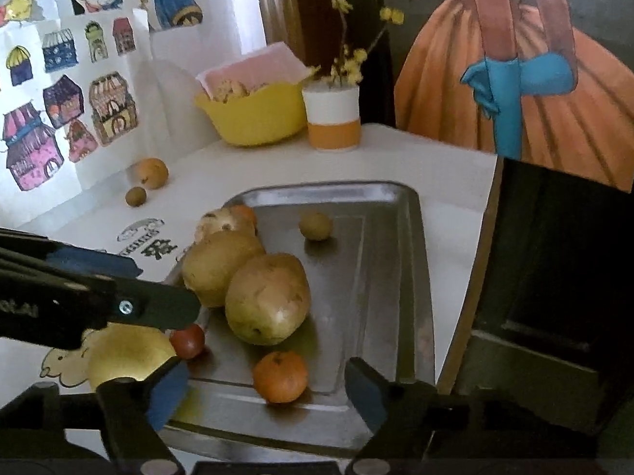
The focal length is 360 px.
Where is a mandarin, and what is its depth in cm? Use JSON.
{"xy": [280, 376], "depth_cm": 18.3}
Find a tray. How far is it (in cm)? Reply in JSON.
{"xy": [422, 283], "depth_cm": 22.4}
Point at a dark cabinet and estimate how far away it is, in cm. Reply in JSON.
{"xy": [552, 283], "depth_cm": 70.9}
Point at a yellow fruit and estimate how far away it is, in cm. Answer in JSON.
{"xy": [128, 360], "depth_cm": 18.2}
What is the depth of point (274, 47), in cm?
52.2
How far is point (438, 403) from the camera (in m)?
0.08
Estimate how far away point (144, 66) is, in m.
0.48
